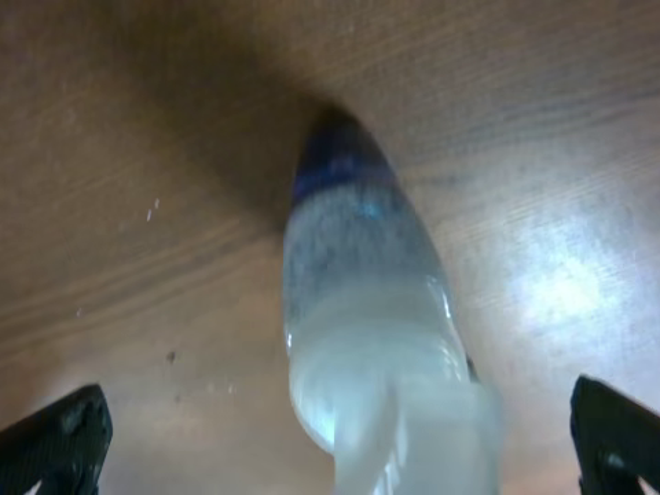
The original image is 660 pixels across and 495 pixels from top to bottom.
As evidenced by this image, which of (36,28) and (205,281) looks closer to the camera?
(36,28)

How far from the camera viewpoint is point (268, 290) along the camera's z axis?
232 millimetres

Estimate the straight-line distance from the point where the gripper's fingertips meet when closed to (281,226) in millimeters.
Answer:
132

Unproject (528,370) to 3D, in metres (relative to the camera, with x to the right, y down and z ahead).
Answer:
(0.115, 0.071, 0.259)

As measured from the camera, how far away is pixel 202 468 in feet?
0.952

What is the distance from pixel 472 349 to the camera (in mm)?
251

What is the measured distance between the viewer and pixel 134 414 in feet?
0.883

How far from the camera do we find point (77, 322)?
0.239 metres

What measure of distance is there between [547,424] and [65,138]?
0.310m

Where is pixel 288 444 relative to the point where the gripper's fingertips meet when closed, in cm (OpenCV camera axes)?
(-2.5, 9.0, 18.7)

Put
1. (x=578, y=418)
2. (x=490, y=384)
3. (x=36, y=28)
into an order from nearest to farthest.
1. (x=578, y=418)
2. (x=36, y=28)
3. (x=490, y=384)

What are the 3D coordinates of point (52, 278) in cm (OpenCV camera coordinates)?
(-14.3, 1.6, 22.7)

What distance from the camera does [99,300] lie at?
23.3 centimetres

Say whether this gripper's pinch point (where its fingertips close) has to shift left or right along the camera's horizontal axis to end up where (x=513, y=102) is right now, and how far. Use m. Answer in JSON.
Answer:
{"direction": "right", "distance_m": 0.081}

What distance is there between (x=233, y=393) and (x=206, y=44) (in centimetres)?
18.8

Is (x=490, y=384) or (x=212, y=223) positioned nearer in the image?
(x=212, y=223)

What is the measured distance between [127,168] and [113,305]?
7.8 cm

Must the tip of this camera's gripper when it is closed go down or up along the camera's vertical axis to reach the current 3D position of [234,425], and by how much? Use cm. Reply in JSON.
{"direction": "down", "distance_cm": 7.5}

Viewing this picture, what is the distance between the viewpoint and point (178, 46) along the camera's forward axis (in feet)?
0.595

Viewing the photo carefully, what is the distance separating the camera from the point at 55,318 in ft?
0.780

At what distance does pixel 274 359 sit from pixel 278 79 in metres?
0.149

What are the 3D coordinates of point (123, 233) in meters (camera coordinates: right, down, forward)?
(-0.101, -0.007, 0.216)

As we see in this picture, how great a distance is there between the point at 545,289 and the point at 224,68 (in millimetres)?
191

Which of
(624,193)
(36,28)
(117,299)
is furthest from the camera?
(117,299)

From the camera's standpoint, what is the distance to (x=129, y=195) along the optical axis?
20.8 cm

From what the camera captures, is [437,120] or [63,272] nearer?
[437,120]

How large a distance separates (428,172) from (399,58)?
0.052m
